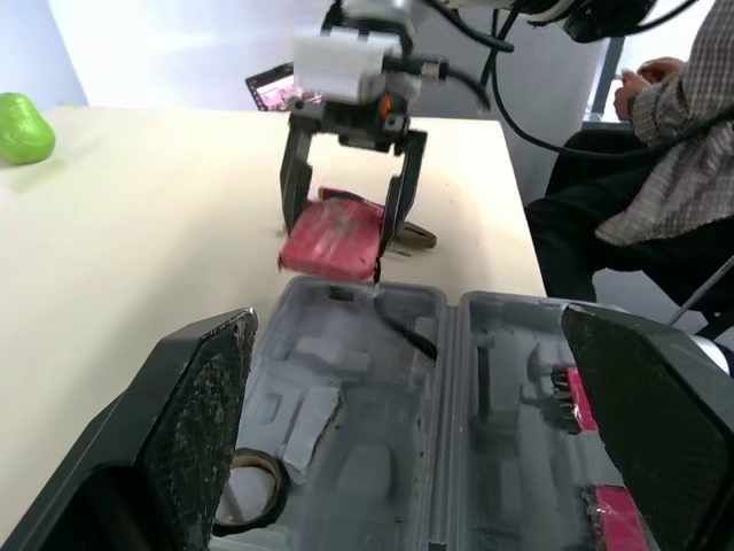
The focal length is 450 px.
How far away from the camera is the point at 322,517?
208 millimetres

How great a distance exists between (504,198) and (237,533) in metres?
0.419

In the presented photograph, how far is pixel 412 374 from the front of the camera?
10.77 inches

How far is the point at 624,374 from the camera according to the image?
79mm

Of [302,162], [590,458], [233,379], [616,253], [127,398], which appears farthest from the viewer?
[616,253]

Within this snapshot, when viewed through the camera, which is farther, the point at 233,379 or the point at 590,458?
the point at 590,458

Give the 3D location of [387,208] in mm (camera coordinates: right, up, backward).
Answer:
(10, 45, -285)

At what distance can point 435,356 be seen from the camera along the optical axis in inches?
11.23

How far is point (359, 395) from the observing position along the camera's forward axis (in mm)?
264

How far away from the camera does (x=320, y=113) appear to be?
271 millimetres

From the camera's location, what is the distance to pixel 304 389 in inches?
10.69

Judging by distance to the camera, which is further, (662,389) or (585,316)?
(585,316)

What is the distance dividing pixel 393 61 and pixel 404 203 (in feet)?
0.282

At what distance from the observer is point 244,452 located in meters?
0.230

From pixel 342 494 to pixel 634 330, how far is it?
0.179 meters

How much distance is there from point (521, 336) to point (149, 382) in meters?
0.272

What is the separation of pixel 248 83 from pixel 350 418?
803mm

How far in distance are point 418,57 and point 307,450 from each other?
0.214 meters

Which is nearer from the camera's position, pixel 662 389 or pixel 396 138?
pixel 662 389

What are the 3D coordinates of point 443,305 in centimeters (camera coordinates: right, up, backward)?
(5.1, -1.9, -32.1)

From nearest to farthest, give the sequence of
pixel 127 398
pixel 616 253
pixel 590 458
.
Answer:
pixel 127 398
pixel 590 458
pixel 616 253

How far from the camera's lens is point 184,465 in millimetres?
64

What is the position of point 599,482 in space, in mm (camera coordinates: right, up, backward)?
(110, -97, -215)
